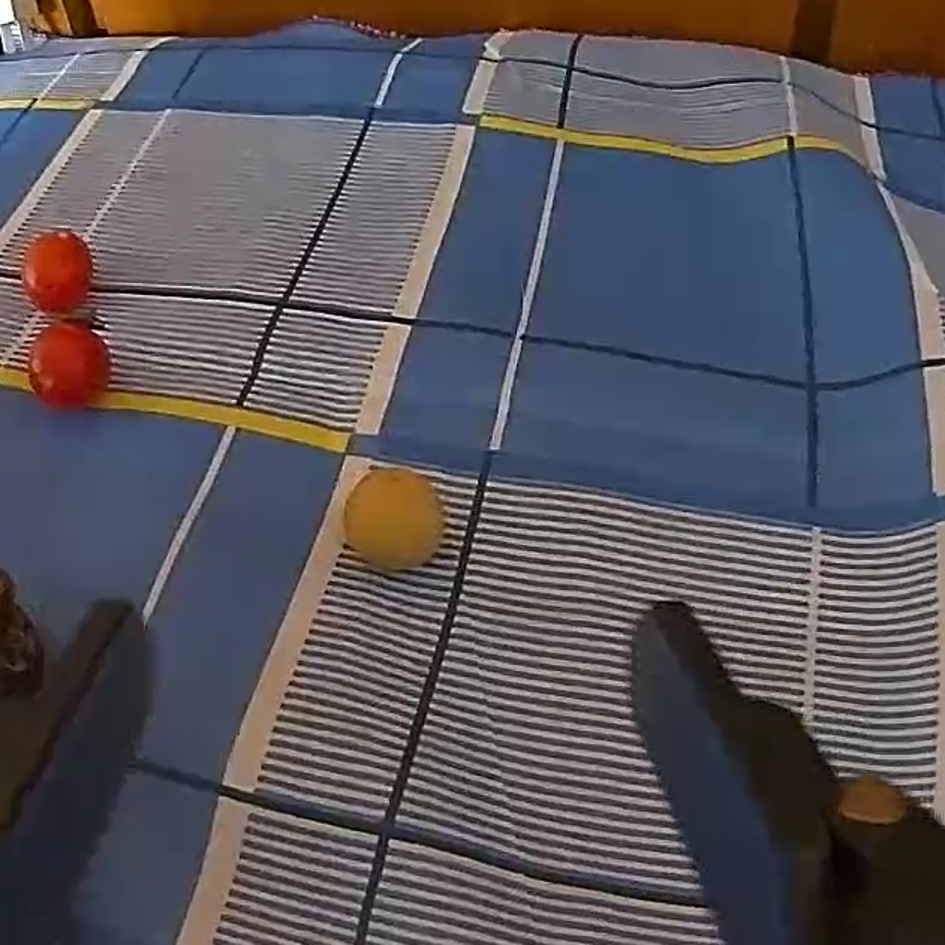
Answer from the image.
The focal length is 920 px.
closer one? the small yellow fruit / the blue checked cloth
the small yellow fruit
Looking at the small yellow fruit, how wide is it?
2.8 cm
